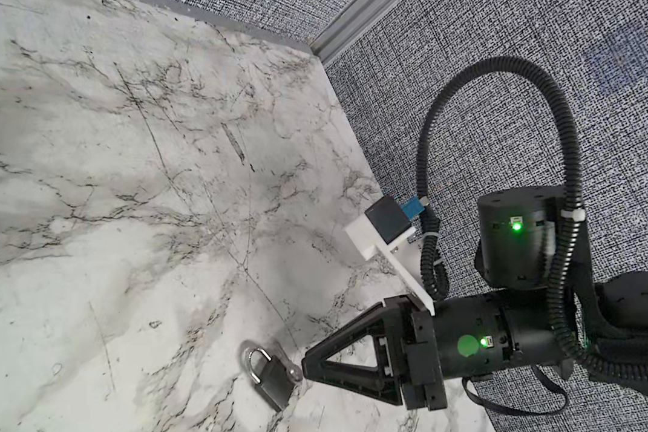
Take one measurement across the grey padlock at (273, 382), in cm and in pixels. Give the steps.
Physical span ≈ 5.2 cm
Edge pixels: (251, 347), (287, 403)
Span in pixels = √((287 − 251)² + (403 − 347)²) = 67 px
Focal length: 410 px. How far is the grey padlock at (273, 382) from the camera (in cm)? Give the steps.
Distance = focal length × physical span / span in pixels = 410 × 5.2 / 67 = 31.8 cm
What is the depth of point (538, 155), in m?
0.598
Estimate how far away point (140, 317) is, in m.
0.277
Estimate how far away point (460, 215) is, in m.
0.671
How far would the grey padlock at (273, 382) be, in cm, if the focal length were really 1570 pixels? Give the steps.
Distance = focal length × physical span / span in pixels = 1570 × 5.2 / 67 = 121.9 cm
